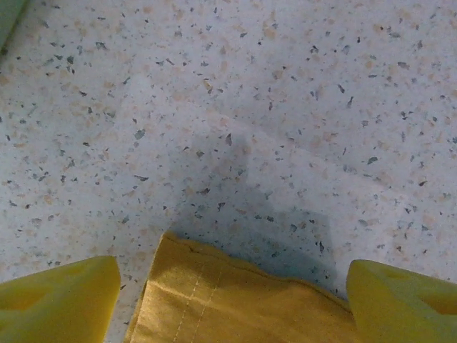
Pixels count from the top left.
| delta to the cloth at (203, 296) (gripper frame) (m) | 0.011 to the left; 0.016 down; 0.004 forward |
